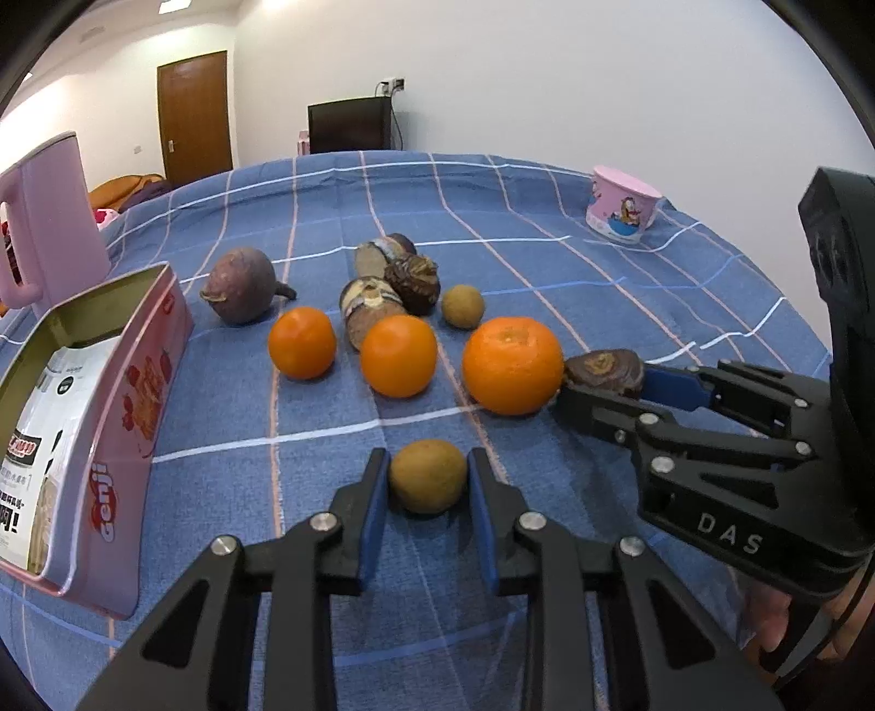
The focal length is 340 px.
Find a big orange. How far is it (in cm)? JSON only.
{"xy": [512, 365], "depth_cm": 13.1}
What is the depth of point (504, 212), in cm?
37.8
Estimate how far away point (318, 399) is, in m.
0.150
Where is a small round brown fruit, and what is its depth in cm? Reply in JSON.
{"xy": [427, 484], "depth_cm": 10.2}
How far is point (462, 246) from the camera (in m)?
0.285
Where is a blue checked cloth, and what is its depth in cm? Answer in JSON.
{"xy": [629, 285], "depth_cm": 25.0}
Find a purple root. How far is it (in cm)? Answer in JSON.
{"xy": [240, 293], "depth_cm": 16.7}
